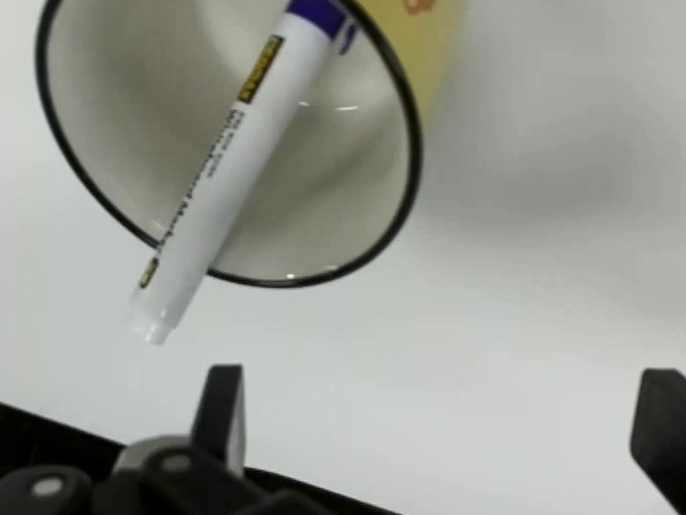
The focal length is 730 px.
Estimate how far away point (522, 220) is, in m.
0.27
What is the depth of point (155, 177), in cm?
20.9
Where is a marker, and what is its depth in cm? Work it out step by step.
Pixel: (291, 58)
Edges: (210, 151), (258, 178)
Apparent size = √((258 − 210)² + (178 − 151)²) = 55 px
Real size ≈ 1.2 cm
Distance from the camera = focal length × real size / apparent size = 730 × 1.2 / 55 = 15.9 cm
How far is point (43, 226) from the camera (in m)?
0.36
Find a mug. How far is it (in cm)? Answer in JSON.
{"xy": [147, 128], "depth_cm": 20.3}
